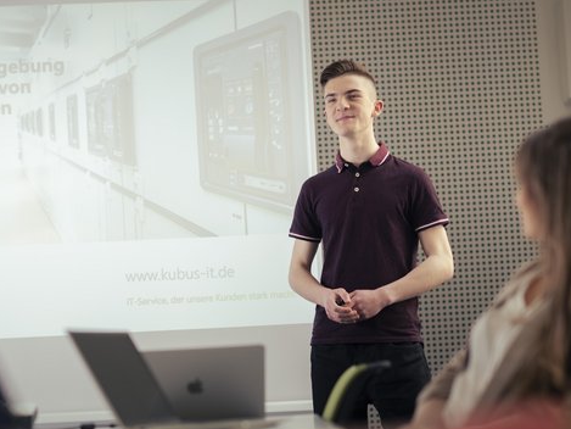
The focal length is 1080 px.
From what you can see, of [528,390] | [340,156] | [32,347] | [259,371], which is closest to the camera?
[528,390]

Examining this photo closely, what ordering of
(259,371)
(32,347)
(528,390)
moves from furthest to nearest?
(32,347), (259,371), (528,390)

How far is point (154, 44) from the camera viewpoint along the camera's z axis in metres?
5.12

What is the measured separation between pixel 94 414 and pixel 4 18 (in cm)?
189

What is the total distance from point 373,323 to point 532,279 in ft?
6.65

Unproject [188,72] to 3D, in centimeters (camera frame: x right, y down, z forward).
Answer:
(-46, -67, 512)

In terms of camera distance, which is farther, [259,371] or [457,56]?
[457,56]

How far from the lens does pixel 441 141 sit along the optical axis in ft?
17.0

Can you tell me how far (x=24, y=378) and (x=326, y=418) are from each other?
274 cm

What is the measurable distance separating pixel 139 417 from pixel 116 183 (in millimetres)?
2728

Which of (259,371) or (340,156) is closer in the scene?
(259,371)

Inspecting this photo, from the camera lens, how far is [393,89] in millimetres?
5197

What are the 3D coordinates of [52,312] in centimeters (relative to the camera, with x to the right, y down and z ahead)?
(-106, 45, 497)

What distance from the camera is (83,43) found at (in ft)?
16.8

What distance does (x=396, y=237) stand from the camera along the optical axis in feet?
12.9

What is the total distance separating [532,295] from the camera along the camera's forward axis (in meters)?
1.86

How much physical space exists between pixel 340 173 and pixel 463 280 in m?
1.34

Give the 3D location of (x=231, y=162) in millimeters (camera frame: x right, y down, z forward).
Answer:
(-250, -242, 5074)

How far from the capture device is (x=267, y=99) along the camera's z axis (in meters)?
5.09

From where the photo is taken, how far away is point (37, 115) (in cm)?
511

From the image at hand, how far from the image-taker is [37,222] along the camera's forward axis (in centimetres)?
508

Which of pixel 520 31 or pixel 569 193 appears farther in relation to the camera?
pixel 520 31

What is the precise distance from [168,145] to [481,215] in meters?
1.53
